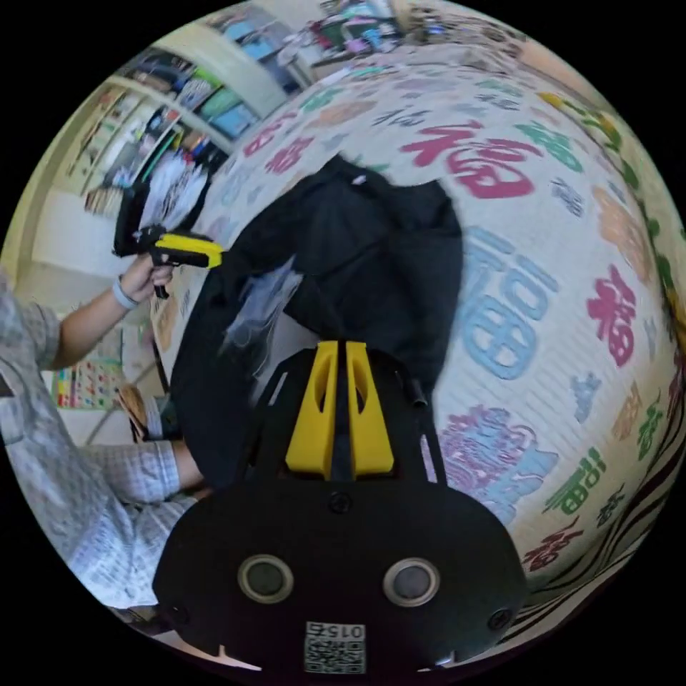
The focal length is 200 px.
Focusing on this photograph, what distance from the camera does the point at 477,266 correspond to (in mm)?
163

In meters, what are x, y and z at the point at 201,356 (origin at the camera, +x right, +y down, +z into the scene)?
(-0.264, 0.017, 0.328)

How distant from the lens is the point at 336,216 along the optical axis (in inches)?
8.56

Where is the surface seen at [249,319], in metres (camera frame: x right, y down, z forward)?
(-0.135, -0.041, 0.274)

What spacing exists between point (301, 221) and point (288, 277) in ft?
0.26

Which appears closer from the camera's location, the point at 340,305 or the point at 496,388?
the point at 496,388

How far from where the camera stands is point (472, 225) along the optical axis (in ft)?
0.54

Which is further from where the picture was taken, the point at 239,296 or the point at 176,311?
the point at 176,311

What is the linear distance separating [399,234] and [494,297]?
116mm

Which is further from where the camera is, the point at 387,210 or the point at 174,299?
the point at 174,299

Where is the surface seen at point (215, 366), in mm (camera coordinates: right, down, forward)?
(-217, 34, 306)

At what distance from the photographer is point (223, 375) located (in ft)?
0.97

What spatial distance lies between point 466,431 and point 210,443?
16.37 inches

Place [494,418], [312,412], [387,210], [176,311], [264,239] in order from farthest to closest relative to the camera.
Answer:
[176,311]
[264,239]
[387,210]
[494,418]
[312,412]

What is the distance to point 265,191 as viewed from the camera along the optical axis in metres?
0.30

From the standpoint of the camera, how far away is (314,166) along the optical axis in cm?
25.7

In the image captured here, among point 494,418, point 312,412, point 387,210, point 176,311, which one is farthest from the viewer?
point 176,311

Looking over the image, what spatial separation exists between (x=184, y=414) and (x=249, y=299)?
0.33m

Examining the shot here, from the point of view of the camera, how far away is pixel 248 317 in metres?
0.28

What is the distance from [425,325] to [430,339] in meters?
0.01

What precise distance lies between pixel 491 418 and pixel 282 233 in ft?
1.07

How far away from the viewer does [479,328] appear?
163 mm

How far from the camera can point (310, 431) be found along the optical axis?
68mm
